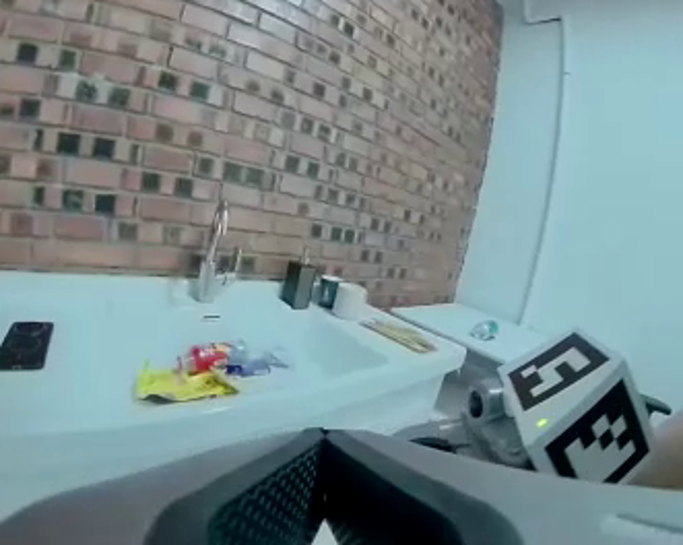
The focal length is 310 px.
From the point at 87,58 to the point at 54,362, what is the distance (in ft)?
2.00

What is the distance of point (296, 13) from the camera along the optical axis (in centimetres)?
72.9

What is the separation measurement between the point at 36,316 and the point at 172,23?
2.260ft

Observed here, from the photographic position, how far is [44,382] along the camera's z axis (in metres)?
0.29

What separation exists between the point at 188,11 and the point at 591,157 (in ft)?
5.24

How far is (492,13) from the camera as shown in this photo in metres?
1.34

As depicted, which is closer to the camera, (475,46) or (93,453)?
(93,453)

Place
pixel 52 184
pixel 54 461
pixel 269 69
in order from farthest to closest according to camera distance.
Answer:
pixel 269 69 > pixel 52 184 > pixel 54 461

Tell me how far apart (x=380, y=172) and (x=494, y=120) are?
923 millimetres

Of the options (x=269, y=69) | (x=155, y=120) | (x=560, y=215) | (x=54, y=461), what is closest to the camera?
(x=54, y=461)

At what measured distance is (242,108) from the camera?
0.72 meters

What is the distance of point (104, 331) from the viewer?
47.7 cm

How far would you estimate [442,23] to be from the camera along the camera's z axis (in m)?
1.11

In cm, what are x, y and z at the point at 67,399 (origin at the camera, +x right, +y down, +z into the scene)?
(-33.9, 15.7, 28.8)

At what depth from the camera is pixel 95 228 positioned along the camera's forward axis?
1.872 ft

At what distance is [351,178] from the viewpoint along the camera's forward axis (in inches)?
39.71

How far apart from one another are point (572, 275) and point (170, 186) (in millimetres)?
1560

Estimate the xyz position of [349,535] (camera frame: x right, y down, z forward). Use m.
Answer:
(0.004, 0.087, 0.085)

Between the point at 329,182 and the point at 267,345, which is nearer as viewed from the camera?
the point at 267,345

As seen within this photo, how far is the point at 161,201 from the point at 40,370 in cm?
46.2

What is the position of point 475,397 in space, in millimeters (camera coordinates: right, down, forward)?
(86, 78, 182)

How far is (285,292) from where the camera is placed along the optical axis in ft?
2.88

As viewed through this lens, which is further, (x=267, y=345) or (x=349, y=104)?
(x=349, y=104)
